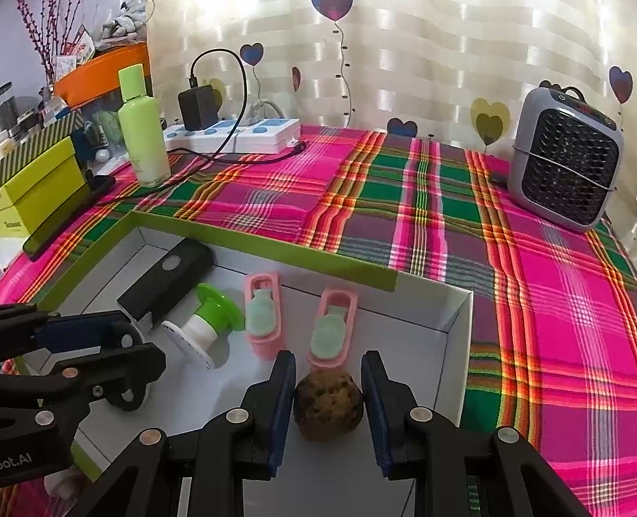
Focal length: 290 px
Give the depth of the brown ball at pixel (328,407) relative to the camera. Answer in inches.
It's roughly 3.7 in from the lens.

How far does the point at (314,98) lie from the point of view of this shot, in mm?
Roughly 417 mm.

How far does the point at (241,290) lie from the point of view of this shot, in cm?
About 17.1 cm from the camera.

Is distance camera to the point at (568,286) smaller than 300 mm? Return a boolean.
True

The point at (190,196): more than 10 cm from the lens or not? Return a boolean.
True

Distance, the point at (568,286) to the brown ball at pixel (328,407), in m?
About 0.208 m.

